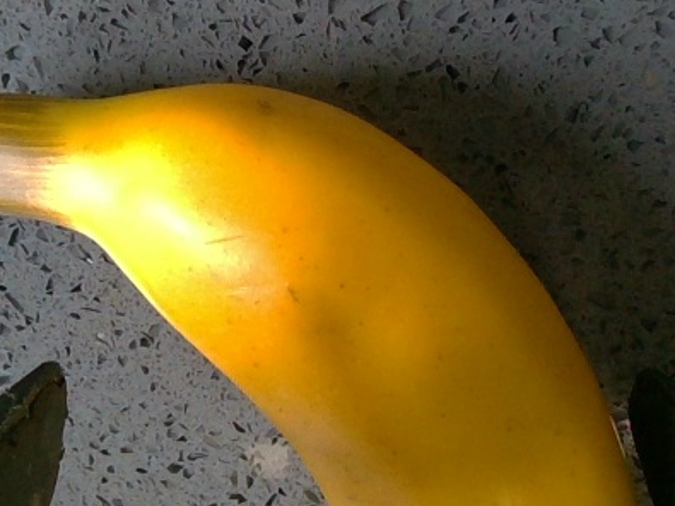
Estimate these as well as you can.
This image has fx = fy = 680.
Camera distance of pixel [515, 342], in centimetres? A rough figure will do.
8 centimetres

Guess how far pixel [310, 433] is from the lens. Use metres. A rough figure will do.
0.08 metres

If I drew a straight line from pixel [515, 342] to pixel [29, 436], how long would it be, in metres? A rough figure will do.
0.06 metres

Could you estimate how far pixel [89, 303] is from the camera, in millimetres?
117 millimetres

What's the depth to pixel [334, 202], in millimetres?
78 millimetres

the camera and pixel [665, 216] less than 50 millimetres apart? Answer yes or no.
No

